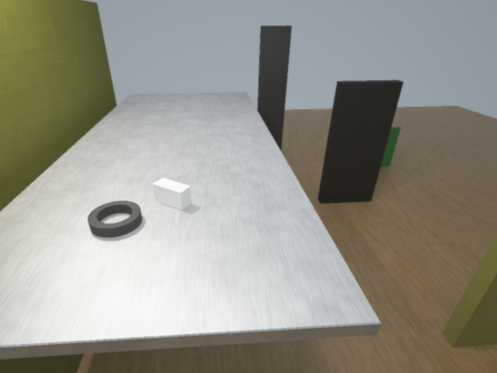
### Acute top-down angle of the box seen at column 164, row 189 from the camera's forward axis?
About 62°.

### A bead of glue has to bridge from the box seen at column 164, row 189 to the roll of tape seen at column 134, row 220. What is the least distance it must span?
About 0.060 m.

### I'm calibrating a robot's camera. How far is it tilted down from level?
About 28°.

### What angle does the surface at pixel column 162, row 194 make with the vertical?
About 0°.

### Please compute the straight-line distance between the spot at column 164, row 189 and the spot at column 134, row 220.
About 0.114 m.

